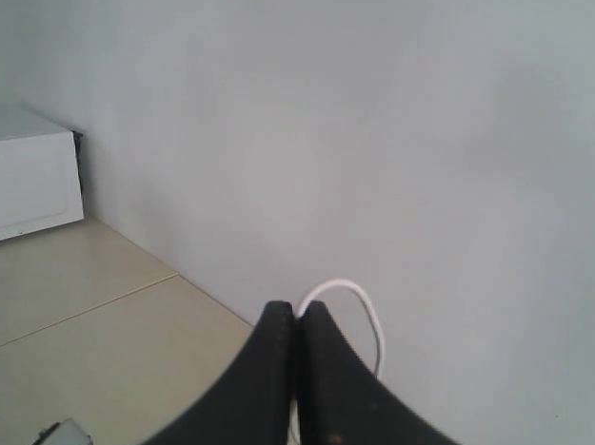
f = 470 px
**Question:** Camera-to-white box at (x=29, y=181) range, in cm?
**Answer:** 117.2 centimeters.

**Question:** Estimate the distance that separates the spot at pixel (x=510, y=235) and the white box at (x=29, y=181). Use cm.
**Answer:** 112.2 centimeters.

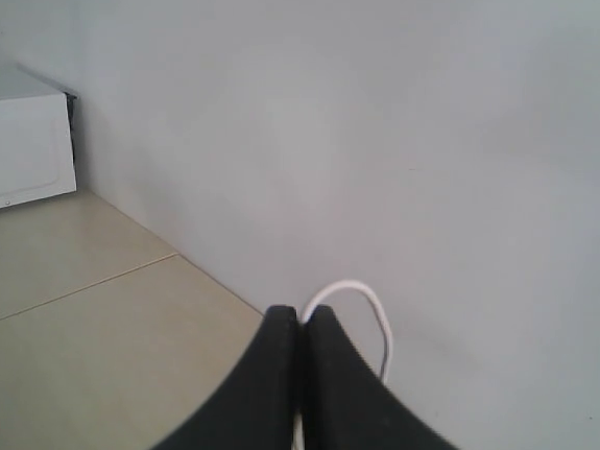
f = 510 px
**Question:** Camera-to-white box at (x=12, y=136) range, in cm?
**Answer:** 115.2 centimeters.

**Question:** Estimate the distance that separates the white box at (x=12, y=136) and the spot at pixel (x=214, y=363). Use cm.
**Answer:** 74.5 centimeters.

